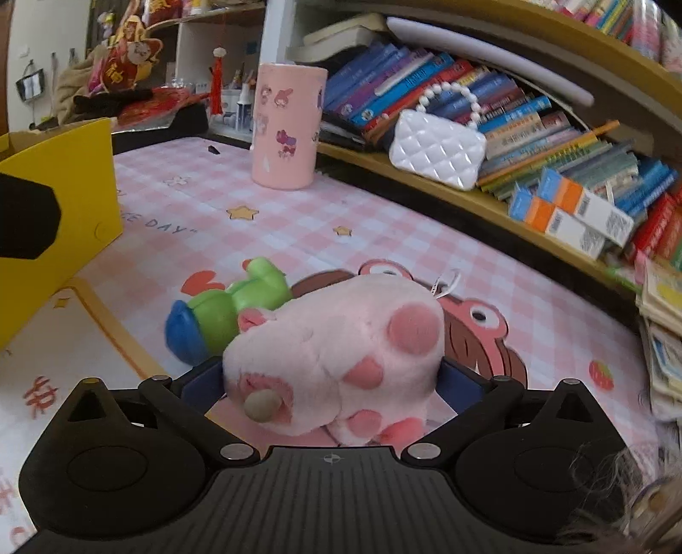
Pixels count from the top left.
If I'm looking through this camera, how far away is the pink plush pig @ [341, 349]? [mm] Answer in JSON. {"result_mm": 113}
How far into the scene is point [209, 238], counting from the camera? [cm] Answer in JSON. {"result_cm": 28.4}
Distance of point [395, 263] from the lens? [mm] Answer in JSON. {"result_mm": 299}
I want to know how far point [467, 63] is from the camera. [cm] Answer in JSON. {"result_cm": 34.9}
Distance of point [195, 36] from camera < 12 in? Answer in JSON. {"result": false}
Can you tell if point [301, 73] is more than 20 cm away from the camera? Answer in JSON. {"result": true}
